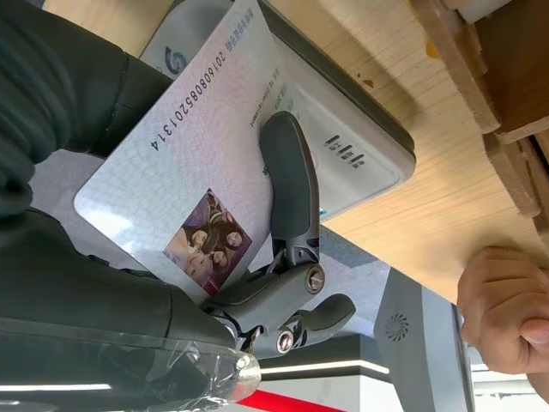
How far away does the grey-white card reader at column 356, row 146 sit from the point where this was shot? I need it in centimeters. 16.4 cm from the camera.
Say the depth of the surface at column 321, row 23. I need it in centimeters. Maybe 15.2 cm.
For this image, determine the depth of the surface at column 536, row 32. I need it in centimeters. 9.2 cm from the camera.
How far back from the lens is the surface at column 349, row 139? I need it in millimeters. 161 mm from the camera.
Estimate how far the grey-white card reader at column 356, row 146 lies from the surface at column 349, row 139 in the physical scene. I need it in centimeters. Close to 0.5 cm.
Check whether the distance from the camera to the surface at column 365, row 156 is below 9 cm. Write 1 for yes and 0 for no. 0
